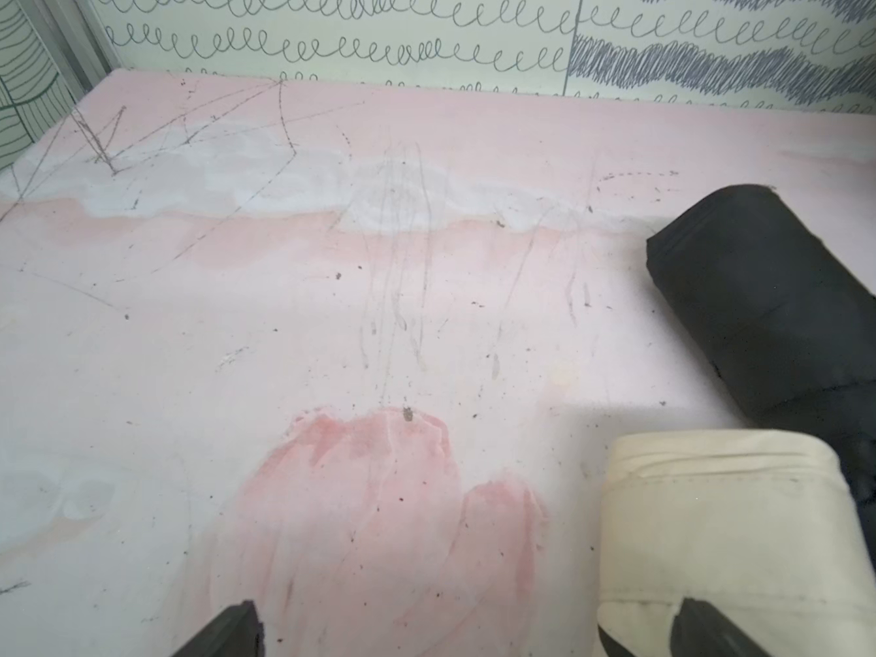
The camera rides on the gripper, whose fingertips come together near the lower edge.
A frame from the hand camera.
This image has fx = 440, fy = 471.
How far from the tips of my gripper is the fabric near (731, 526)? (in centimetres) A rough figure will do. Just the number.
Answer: 7
